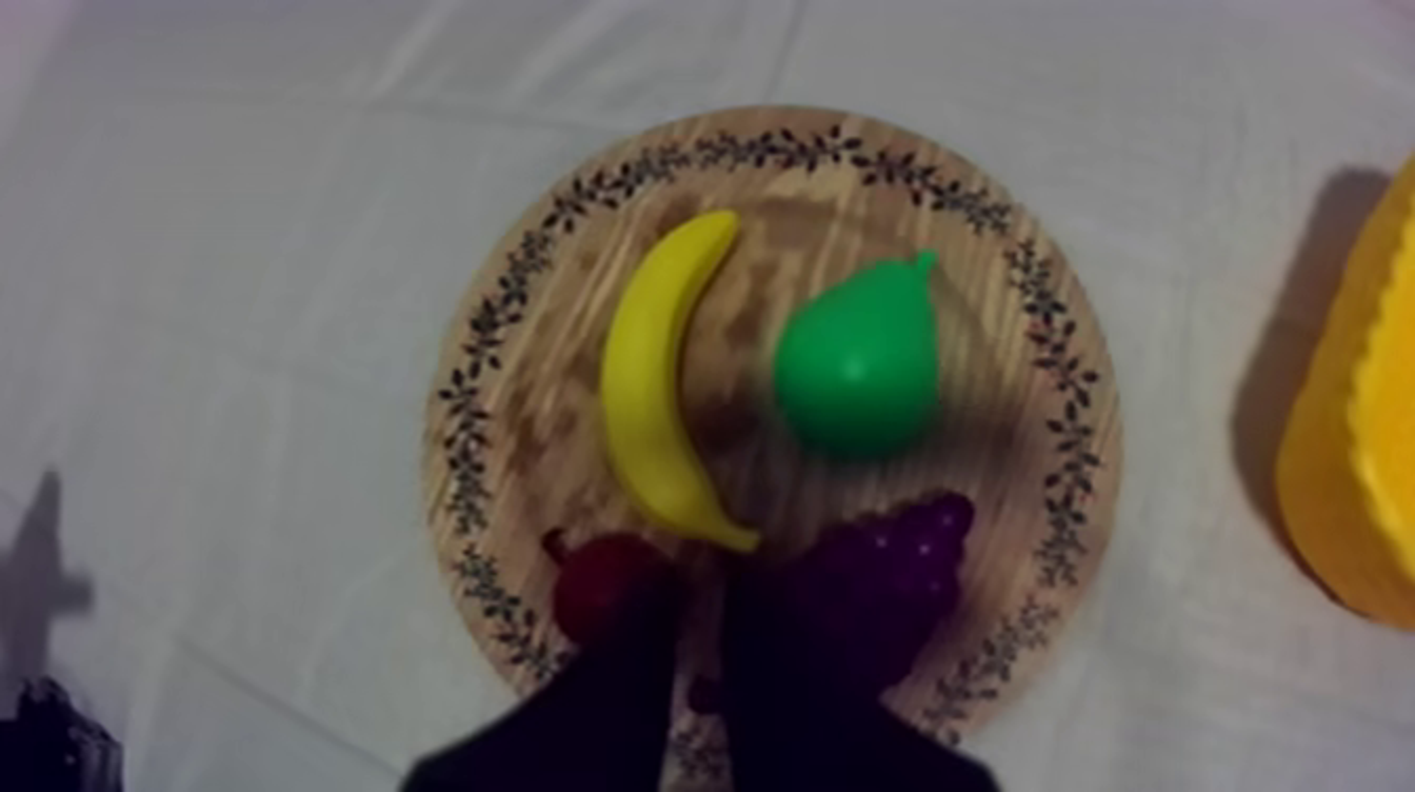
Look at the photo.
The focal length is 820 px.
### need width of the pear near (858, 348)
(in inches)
roughly 2.5 in

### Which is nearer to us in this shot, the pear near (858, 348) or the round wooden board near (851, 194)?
the pear

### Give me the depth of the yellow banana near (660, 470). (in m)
roughly 0.323 m

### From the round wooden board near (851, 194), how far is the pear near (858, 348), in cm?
roughly 9.3 cm

